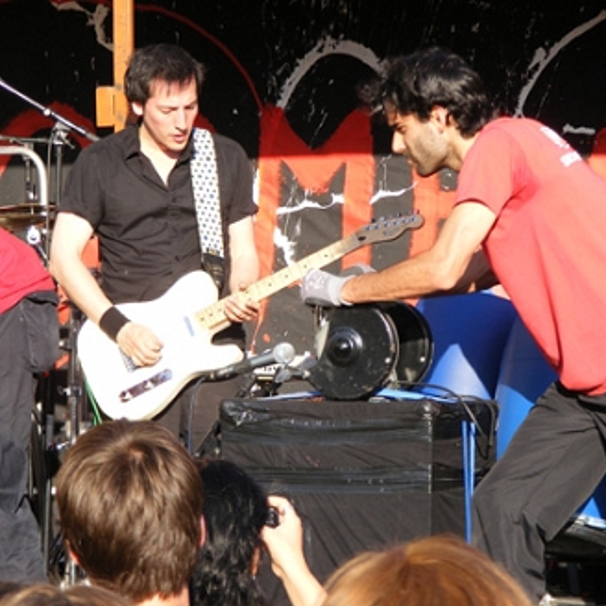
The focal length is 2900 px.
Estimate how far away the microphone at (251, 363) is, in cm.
1088.3
